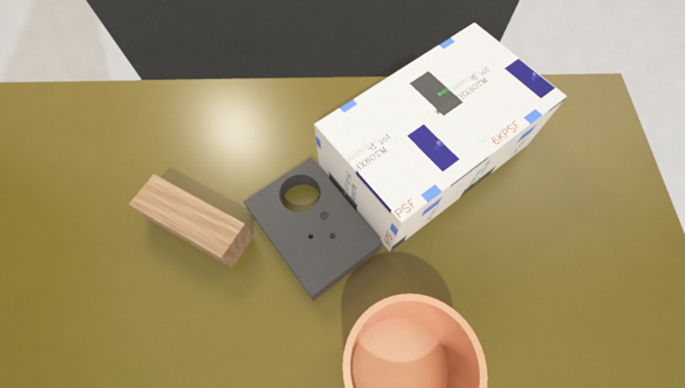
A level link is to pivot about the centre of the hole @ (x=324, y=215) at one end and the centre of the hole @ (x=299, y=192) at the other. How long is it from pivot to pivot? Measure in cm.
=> Around 3.3 cm.
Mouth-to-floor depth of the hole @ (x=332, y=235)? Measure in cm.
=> Around 0.4 cm.
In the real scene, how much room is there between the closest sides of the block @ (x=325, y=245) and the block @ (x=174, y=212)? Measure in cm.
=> Around 1.0 cm.
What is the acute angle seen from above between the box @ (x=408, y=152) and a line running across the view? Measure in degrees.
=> Around 38 deg.
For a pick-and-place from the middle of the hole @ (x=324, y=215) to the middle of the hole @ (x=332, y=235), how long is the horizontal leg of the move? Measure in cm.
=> Around 2.1 cm.
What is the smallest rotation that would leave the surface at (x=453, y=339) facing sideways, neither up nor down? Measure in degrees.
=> Around 2 deg.
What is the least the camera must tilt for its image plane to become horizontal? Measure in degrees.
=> Around 24 deg.
